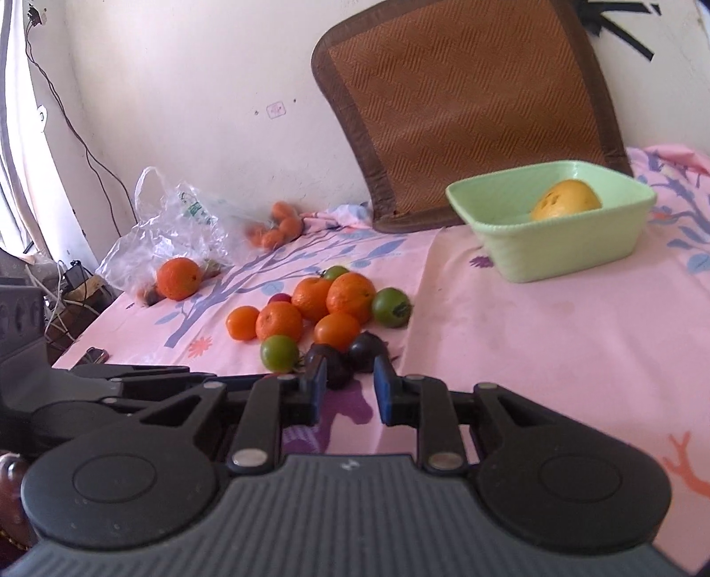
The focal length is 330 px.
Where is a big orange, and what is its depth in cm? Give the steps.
Pixel: (309, 295)
Edges: (308, 320), (313, 277)
Span in pixels = sqrt((313 - 308)**2 + (320 - 277)**2) = 43 px
Real span ~ 3.6 cm
Depth = focal length * real span / span in pixels = 330 * 3.6 / 43 = 27.6 cm
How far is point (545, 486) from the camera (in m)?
0.044
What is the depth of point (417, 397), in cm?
9.5
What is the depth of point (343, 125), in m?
0.458
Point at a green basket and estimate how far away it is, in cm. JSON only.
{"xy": [496, 203], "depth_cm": 33.5}
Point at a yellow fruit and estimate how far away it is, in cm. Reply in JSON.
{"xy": [570, 197], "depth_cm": 19.8}
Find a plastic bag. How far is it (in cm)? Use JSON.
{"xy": [173, 227], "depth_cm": 53.1}
